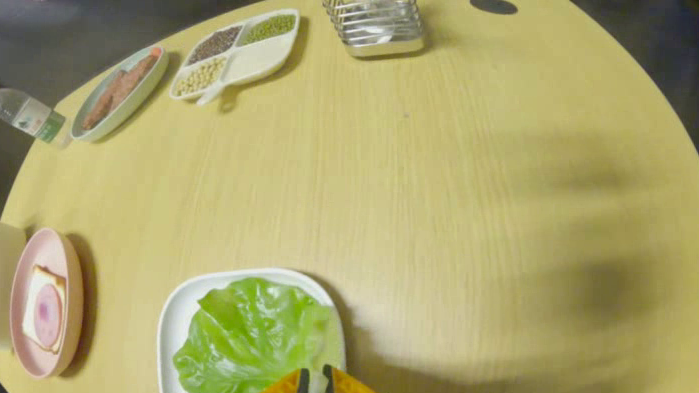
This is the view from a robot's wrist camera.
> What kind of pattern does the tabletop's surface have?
It has a fine, streaky wood-grain pattern.
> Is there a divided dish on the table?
Yes, there is.
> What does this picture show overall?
A gripper's-eye view of a light wooden table with several dishes of food, a bottle and a metal wire object on it.
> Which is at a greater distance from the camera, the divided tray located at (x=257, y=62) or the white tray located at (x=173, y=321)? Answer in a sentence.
Of the divided tray located at (x=257, y=62) and the white tray located at (x=173, y=321), the one sitting further away is the divided tray.
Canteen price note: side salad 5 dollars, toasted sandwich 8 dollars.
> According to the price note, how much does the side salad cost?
The side salad costs 5 dollars.
